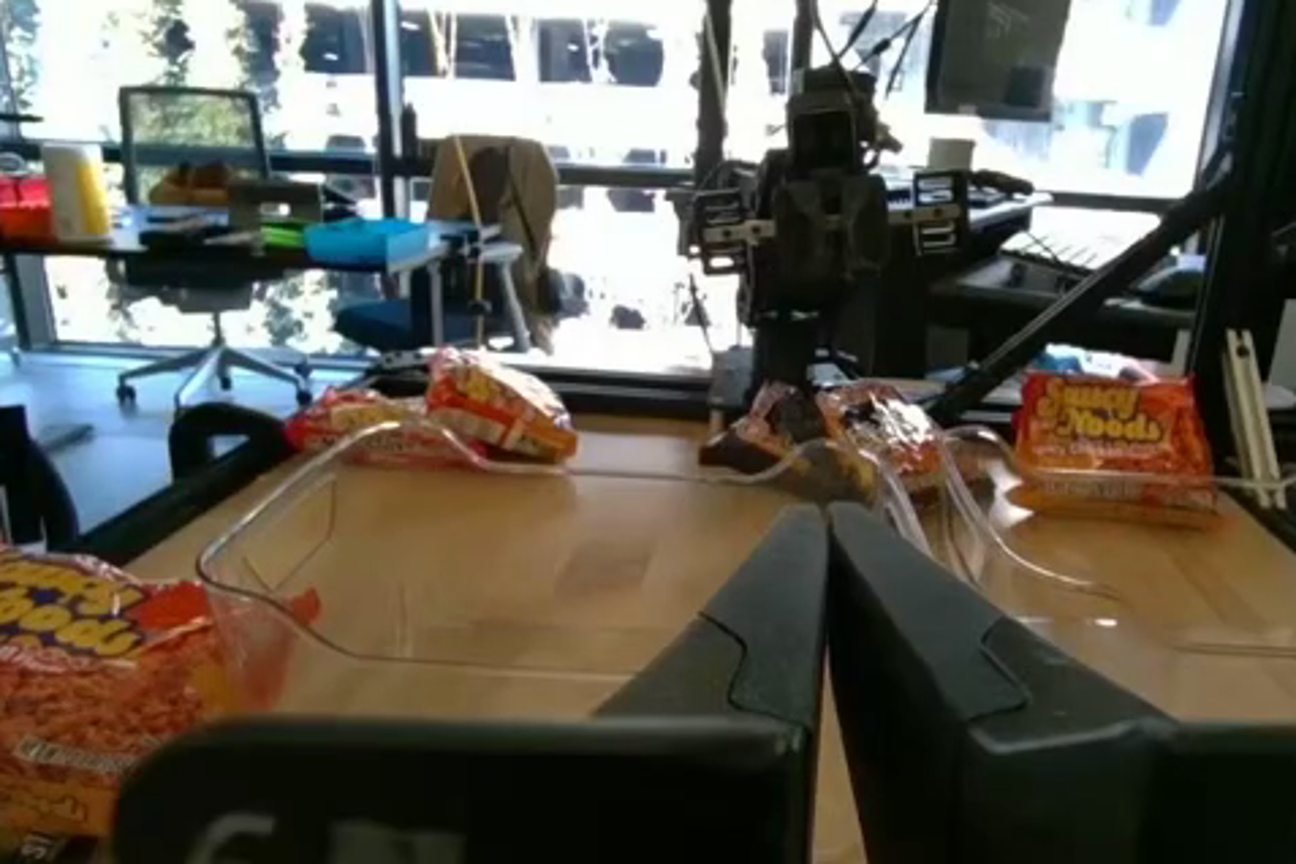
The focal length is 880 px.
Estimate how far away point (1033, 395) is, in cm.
63.5
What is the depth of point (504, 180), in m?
2.73
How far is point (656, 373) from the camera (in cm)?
83.6
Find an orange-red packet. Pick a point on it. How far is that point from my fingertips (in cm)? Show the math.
Where the fingertips would meet: at (817, 538), depth: about 11.0 cm
Orange-red packet: at (1112, 430), depth: about 61.3 cm
Forward = object depth - fingertip depth = 61.3 - 11.0 = 50.3 cm
Right of the fingertips: about 25.3 cm
Down from the fingertips: about 1.3 cm
Distance = sqrt(forward^2 + right^2 + down^2) = sqrt(50.3^2 + 25.3^2 + 1.3^2) = 56.3 cm
